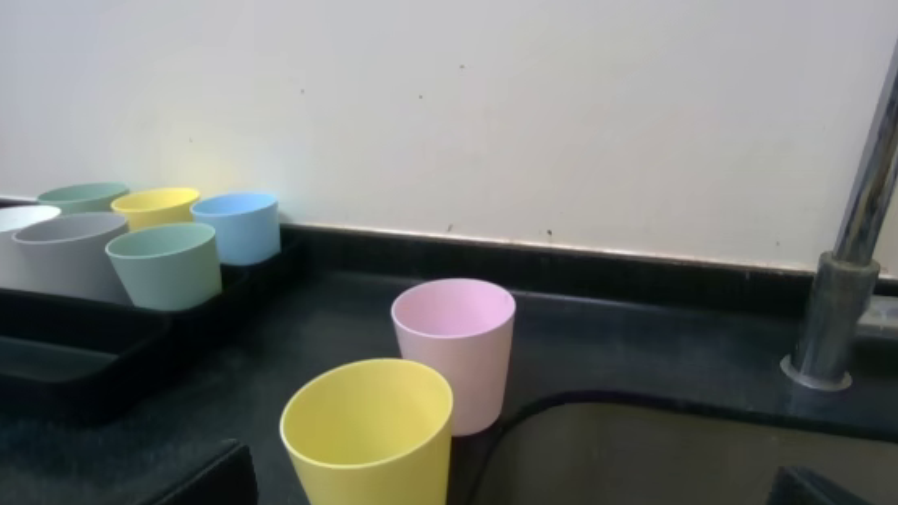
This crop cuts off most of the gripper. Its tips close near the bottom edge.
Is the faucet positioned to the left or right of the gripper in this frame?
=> Right
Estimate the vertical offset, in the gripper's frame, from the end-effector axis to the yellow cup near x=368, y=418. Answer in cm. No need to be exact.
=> Down: 11 cm
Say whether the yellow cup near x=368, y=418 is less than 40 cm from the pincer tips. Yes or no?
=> Yes
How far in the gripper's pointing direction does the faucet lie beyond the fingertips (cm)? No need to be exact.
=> 24 cm
